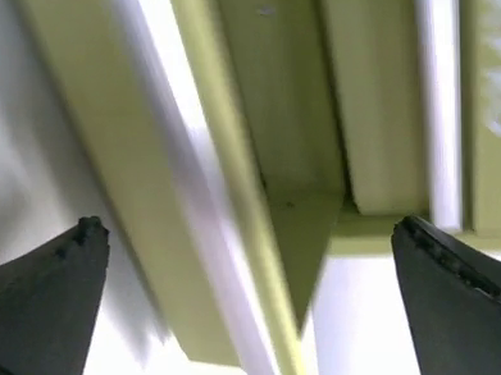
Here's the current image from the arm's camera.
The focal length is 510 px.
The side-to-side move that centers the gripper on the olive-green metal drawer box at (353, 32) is 1.9 in to the right.
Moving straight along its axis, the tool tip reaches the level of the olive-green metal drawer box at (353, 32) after 4.6 in.
